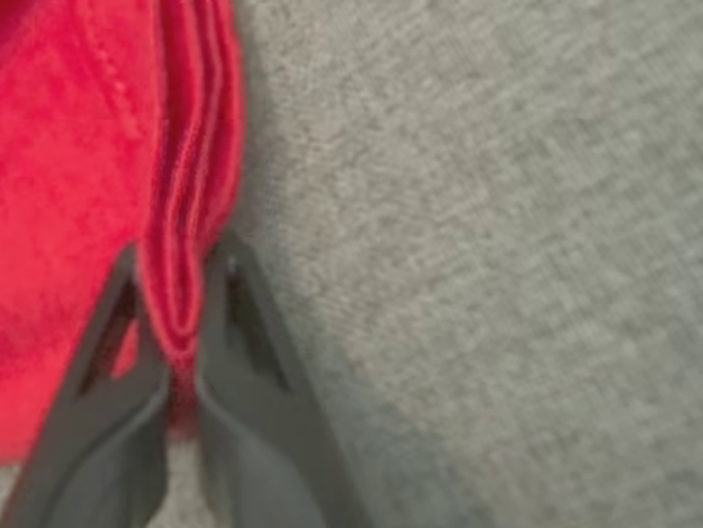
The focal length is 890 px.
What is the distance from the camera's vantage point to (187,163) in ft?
0.31

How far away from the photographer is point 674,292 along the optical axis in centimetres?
7.9

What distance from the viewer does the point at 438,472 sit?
0.281 feet

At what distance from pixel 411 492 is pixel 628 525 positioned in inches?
0.71

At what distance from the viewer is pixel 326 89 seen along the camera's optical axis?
0.311 ft

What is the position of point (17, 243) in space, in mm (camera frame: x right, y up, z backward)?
(-41, 2, -105)

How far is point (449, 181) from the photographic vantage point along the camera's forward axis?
0.289 ft

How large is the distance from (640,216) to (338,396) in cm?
3.2

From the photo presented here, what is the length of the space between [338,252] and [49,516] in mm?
40

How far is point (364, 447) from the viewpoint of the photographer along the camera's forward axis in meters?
0.09

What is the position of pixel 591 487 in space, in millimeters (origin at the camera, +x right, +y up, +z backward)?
(19, -18, -80)

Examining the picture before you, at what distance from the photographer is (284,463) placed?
0.07 metres

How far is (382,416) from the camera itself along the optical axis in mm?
88

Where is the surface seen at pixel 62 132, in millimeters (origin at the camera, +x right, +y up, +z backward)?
(-36, 16, -106)

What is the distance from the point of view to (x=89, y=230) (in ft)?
0.33
